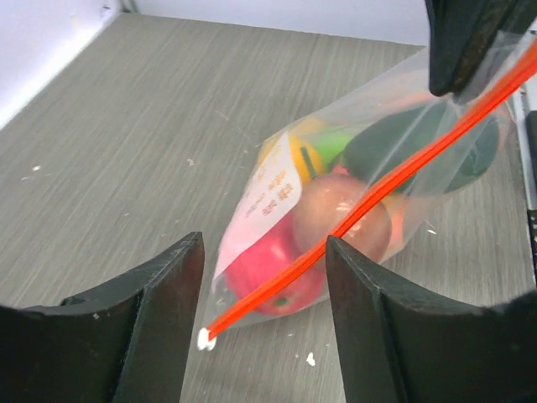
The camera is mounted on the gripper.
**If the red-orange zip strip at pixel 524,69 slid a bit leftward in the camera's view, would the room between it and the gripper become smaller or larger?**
smaller

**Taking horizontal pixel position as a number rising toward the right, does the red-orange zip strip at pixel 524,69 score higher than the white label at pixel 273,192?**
yes

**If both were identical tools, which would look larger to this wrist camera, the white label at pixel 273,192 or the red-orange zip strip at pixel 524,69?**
the red-orange zip strip

